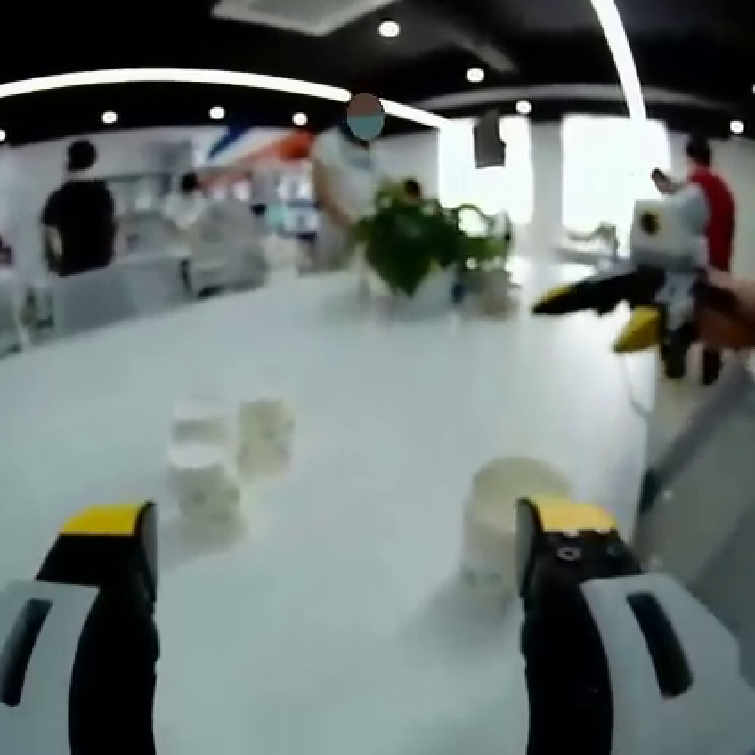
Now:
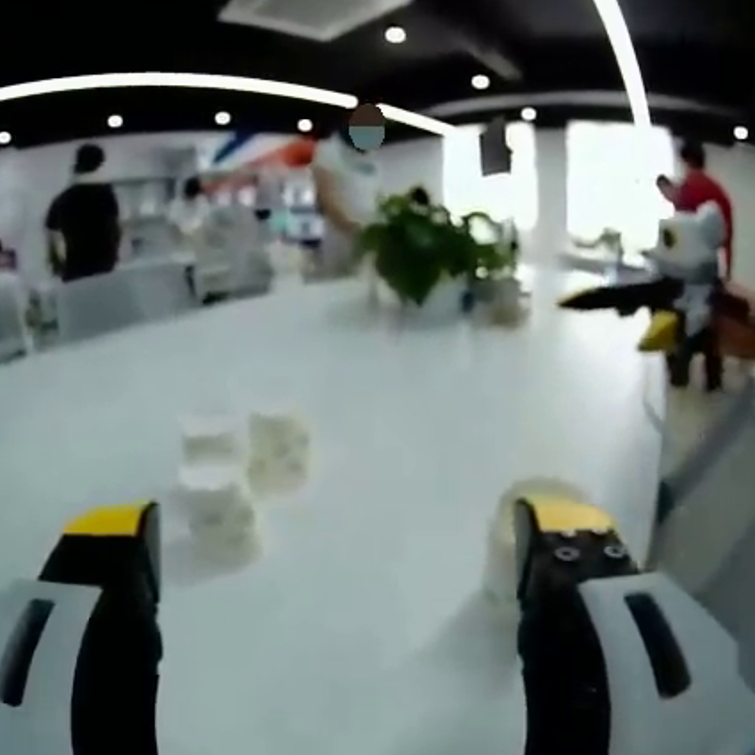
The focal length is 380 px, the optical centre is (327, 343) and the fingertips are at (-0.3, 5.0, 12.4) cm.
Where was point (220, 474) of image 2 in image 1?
[207, 454]
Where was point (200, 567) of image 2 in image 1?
[189, 546]
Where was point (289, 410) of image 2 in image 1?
[277, 397]
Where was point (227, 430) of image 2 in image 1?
[216, 415]
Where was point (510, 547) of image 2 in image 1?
[503, 539]
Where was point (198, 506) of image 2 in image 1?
[186, 485]
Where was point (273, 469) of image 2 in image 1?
[259, 451]
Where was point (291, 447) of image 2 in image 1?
[277, 432]
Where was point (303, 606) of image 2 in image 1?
[288, 585]
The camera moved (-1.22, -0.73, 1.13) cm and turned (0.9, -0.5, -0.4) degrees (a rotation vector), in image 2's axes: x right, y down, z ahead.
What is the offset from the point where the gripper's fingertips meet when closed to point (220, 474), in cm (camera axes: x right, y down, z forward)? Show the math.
Same point in image 1: (207, 454)
Lens distortion: too large to triangulate
Estimated depth ≈ 28.3 cm
Right of the camera ≈ -8.6 cm
Down from the camera ≈ 10.5 cm
From the fingertips = (right, down, depth) − fingertips = (-8.6, 10.5, 28.3) − (-0.3, 5.0, 12.4) = (-8.3, 5.5, 15.9) cm
Between the fingers? no
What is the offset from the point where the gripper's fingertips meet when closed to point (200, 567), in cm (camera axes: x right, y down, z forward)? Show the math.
Same point in image 1: (189, 546)
Lens distortion: too large to triangulate
Estimated depth ≈ 27.7 cm
Right of the camera ≈ -11.1 cm
Down from the camera ≈ 19.5 cm
From the fingertips = (right, down, depth) − fingertips = (-11.1, 19.5, 27.7) − (-0.3, 5.0, 12.4) = (-10.8, 14.5, 15.3) cm
Between the fingers? no
